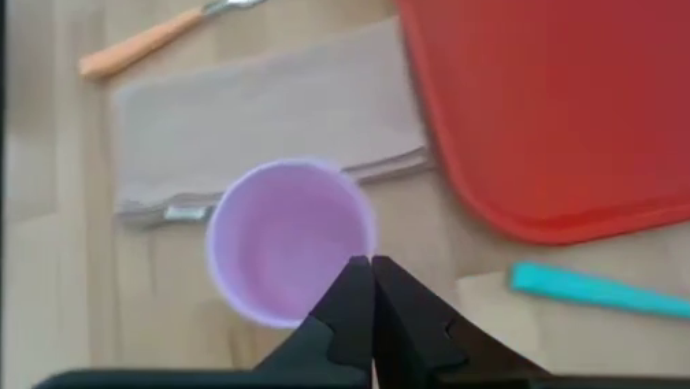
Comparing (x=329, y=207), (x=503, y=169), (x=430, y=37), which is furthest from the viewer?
(x=430, y=37)

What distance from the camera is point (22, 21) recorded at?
380mm

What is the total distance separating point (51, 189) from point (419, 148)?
0.28m

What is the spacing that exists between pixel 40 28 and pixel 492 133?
1.271ft

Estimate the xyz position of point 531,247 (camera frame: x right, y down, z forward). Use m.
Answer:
(0.122, 0.035, 0.296)

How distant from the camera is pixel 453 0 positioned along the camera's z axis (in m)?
0.35

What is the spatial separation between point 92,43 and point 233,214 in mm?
243

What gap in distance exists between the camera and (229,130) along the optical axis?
0.33 m

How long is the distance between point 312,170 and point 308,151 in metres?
0.09

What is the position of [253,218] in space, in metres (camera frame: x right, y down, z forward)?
(-0.055, 0.014, 0.266)

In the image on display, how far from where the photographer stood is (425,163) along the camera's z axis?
0.31 meters

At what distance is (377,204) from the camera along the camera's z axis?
310 millimetres

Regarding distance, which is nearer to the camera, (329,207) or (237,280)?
(237,280)

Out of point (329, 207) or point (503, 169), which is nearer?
point (329, 207)

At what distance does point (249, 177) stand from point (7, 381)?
0.23 m

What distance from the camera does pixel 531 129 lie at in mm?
318

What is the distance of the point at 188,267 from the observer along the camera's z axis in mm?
304

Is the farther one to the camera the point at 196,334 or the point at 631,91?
the point at 631,91

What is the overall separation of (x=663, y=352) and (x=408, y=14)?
277 mm

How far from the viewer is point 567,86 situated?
32.6 cm

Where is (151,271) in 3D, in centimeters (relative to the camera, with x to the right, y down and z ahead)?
(-13.6, 5.4, 30.5)

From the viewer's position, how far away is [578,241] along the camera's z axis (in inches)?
11.05

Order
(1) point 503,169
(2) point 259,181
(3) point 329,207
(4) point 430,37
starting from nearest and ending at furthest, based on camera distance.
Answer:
(2) point 259,181 < (3) point 329,207 < (1) point 503,169 < (4) point 430,37
